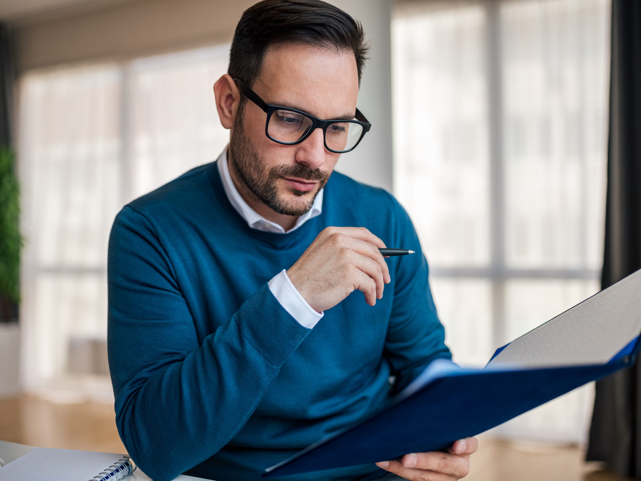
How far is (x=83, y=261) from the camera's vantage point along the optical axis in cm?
398

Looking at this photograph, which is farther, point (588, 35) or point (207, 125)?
point (207, 125)

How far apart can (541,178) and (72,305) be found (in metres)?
3.59

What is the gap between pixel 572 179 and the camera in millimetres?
2852

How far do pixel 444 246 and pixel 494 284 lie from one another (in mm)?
379

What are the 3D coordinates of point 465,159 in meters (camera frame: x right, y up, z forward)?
(0.88, 0.50, 3.07)

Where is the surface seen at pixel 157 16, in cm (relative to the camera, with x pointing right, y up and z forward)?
(-126, 173, 383)

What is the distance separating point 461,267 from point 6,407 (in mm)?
3412

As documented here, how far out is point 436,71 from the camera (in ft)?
10.2

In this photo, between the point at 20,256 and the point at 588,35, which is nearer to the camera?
the point at 588,35

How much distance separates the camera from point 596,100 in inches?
110

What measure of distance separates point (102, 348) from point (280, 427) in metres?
3.34

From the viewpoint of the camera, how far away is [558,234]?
2.89 m

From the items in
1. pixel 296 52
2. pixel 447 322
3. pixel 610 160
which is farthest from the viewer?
pixel 447 322

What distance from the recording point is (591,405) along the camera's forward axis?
9.18 ft

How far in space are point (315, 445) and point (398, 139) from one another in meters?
2.81

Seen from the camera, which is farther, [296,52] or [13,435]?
[13,435]

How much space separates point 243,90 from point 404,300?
1.93 ft

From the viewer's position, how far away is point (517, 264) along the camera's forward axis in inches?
118

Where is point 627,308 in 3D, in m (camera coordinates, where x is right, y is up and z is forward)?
(0.36, -0.08, 0.60)

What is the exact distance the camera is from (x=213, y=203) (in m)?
1.08

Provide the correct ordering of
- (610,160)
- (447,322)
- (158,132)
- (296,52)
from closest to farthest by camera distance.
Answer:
(296,52) → (610,160) → (447,322) → (158,132)

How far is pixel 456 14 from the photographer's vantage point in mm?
3064
